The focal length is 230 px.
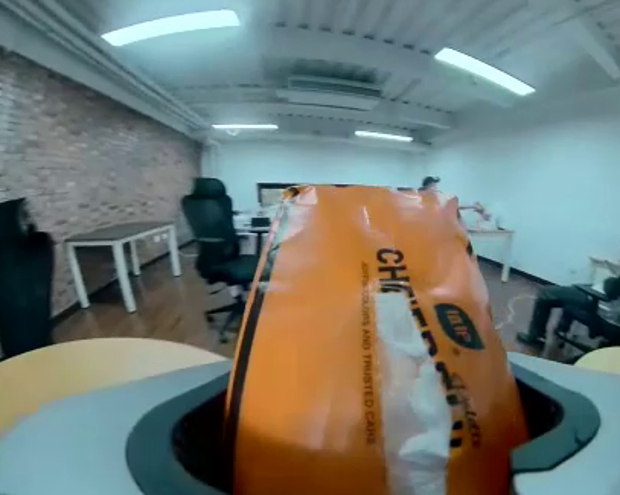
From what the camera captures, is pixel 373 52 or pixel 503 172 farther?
pixel 503 172

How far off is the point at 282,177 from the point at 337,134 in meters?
1.799

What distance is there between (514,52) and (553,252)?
284.2 centimetres

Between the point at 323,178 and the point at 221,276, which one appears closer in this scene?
the point at 221,276

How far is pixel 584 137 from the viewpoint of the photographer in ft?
4.505

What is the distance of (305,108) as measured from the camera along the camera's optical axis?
4.676 m

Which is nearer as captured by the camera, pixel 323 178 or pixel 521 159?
pixel 521 159

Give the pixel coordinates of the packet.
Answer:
[373,399]

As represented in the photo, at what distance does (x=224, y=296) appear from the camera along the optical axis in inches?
108.07

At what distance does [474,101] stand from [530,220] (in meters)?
2.589

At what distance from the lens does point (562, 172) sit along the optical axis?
1803 mm

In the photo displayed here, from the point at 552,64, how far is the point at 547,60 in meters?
0.134

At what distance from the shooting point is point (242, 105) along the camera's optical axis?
432.9 cm

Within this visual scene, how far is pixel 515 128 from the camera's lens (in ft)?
8.156

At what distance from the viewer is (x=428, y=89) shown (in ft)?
10.481

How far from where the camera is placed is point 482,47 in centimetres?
171.1

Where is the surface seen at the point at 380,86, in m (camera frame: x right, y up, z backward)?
(1.064, 2.858, -3.427)

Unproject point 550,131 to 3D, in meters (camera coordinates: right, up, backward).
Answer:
(3.217, 1.693, -1.865)
